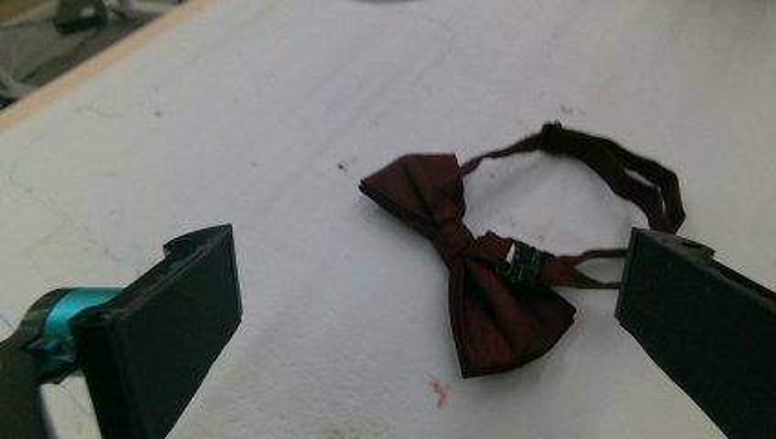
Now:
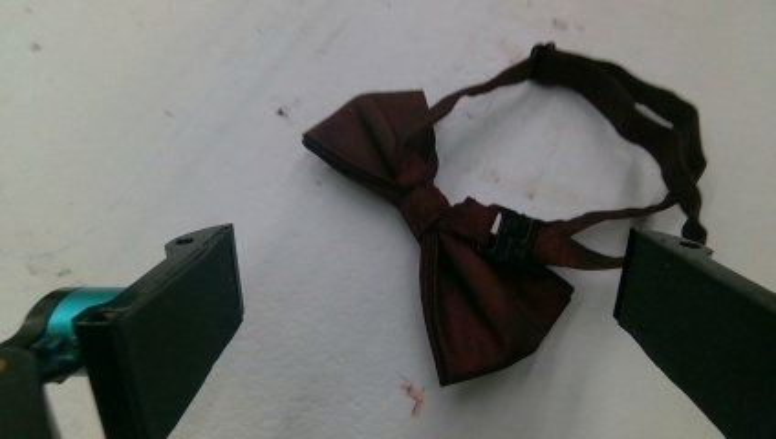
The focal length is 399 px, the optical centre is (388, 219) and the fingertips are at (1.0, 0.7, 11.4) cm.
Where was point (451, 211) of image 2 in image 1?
[475, 242]
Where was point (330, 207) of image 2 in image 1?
[377, 239]
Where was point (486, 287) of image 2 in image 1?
[502, 300]
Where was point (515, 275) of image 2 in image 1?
[527, 297]
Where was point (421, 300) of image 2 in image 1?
[449, 310]
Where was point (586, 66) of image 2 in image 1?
[586, 141]
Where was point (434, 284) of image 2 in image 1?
[460, 296]
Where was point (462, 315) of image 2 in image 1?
[482, 323]
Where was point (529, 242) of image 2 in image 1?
[538, 267]
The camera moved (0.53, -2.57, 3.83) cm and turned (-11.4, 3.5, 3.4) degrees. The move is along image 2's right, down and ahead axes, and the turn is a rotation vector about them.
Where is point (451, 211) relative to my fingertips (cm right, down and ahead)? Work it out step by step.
In image 1: (475, 242)
Lens distortion: small
Without the rotation = (475, 242) rotated by (11.4, -3.5, -3.4) degrees = (449, 158)
Shift in y = 158 - 211 = -53 px
Pixels from centre = 158 - 219 = -61 px
Depth = (focal length · move down - pixels from centre · move ahead) / shift = (399 · (-2.57) - (-61) · 3.83) / (-53) = (-1025.43 - (-233.63)) / (-53) = -791.8 / (-53) = 14.9 cm
Right of the camera = (x - centre x) · depth / focal length = (451 - 388) · 14.9 / 399 = 2.4 cm
Down from the camera = (y - centre y) · depth / focal length = (211 - 219) · 14.9 / 399 = -0.3 cm
Offset = (right, down, depth) - fingertips = (2.4, -0.3, 14.9) - (1.0, 0.7, 11.4) = (1.4, -1.0, 3.5) cm
Between the fingers? no
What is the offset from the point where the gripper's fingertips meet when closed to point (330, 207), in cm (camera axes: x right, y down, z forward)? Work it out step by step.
In image 1: (377, 239)
Lens distortion: small
Without the rotation = (377, 239) rotated by (11.4, -3.5, -3.4) degrees = (351, 160)
Shift in y = 160 - 207 = -47 px
Pixels from centre = 160 - 219 = -59 px
Depth = (focal length · move down - pixels from centre · move ahead) / shift = (399 · (-2.57) - (-59) · 3.83) / (-47) = (-1025.43 - (-225.97)) / (-47) = -799.46 / (-47) = 17.0 cm
Right of the camera = (x - centre x) · depth / focal length = (330 - 388) · 17.0 / 399 = -2.5 cm
Down from the camera = (y - centre y) · depth / focal length = (207 - 219) · 17.0 / 399 = -0.5 cm
Offset = (right, down, depth) - fingertips = (-2.5, -0.5, 17.0) - (1.0, 0.7, 11.4) = (-3.5, -1.2, 5.6) cm
Between the fingers? no
